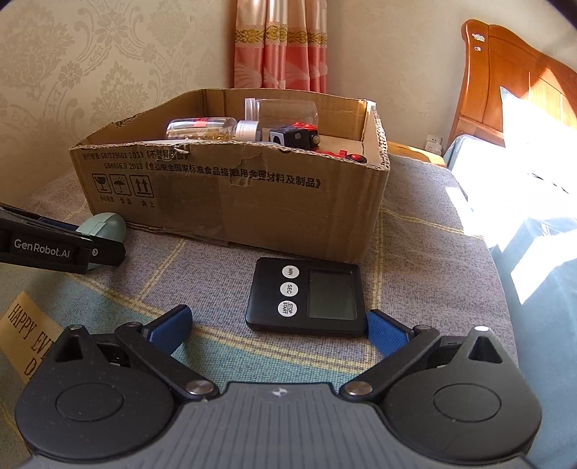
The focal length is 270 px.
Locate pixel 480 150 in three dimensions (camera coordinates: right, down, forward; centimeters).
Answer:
(79.2, -38.0, 78.7)

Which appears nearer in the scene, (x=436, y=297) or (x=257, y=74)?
(x=436, y=297)

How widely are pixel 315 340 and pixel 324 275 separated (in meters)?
0.042

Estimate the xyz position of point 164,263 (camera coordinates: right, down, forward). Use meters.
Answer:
(-0.083, 0.012, 0.183)

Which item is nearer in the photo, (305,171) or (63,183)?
(305,171)

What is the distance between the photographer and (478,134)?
896 millimetres

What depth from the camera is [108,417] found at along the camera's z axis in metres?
0.039

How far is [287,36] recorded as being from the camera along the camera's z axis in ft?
2.371

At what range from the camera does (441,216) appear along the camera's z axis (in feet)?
0.790

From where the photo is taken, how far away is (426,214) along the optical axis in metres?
0.241

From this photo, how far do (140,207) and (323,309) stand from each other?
156 millimetres

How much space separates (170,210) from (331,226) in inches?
4.52

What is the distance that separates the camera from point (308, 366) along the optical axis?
0.132 m

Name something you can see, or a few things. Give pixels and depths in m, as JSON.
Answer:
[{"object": "flat black digital timer", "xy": [307, 296], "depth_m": 0.156}]

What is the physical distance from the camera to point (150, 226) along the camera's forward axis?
0.205 meters

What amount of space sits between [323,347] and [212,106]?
1.213 feet

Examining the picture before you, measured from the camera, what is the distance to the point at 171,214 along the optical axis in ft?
0.617

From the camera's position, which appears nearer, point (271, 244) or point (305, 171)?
point (305, 171)
